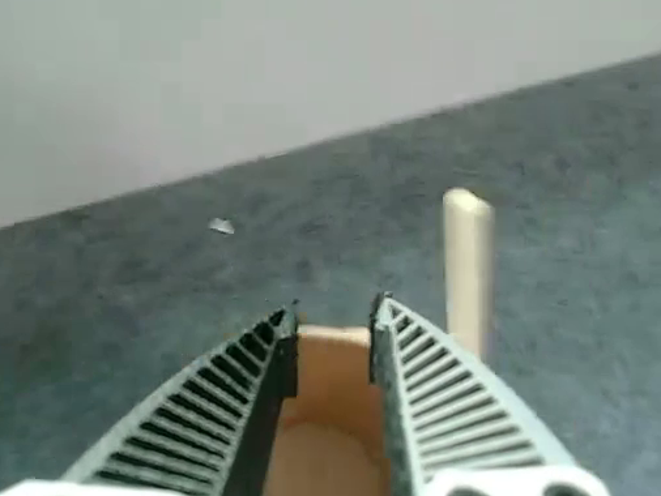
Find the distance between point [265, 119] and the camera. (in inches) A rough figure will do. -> About 16 in.
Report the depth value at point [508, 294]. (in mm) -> Somewhere near 368 mm.
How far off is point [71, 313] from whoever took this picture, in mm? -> 386 mm.
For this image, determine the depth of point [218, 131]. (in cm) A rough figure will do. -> 41 cm or so.
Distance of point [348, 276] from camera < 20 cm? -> No
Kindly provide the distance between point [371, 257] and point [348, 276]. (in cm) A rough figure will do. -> Roughly 2 cm in a straight line.
